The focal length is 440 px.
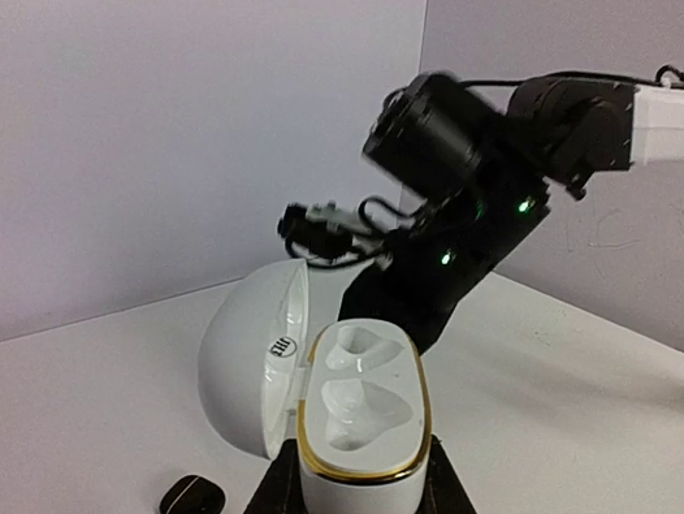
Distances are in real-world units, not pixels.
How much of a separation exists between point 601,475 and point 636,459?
59mm

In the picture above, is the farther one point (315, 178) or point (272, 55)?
point (315, 178)

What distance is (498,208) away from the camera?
0.25 meters

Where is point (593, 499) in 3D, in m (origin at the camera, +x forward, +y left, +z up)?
(0.342, -0.243, -0.242)

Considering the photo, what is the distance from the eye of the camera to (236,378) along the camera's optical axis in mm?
80

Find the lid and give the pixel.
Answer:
(251, 349)

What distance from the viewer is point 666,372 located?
0.54m

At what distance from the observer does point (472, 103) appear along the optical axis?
0.23 metres

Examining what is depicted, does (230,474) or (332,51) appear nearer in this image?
(230,474)

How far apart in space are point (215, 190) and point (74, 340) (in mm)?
306

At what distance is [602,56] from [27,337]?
3.279ft

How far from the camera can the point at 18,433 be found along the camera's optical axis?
341 millimetres

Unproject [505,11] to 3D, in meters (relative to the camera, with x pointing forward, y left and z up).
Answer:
(0.732, -0.318, 0.478)

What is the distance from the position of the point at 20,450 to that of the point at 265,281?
0.41m

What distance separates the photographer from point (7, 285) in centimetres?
46.5

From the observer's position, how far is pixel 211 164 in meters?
0.64

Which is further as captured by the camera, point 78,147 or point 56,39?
point 78,147

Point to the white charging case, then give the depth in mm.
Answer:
(360, 427), 71 mm

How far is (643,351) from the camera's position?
592 mm
